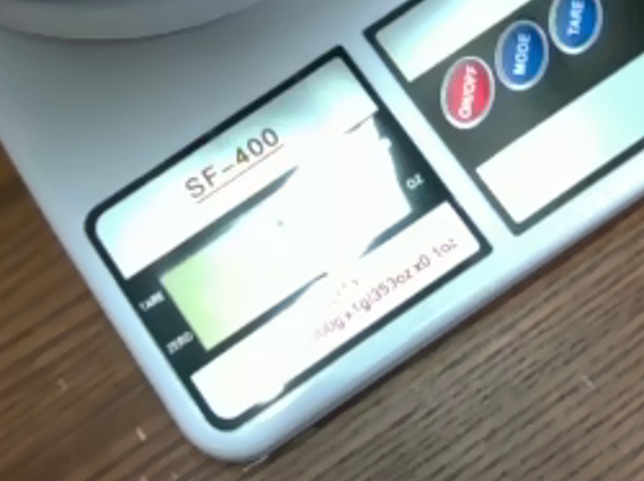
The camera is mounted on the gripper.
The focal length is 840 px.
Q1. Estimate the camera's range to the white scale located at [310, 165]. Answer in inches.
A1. Approximately 7.0 in

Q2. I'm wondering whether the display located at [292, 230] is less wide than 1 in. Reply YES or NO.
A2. NO

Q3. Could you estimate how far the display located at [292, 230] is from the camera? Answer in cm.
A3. Approximately 17.6 cm

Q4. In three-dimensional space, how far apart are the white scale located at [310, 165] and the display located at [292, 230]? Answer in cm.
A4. Approximately 1.4 cm

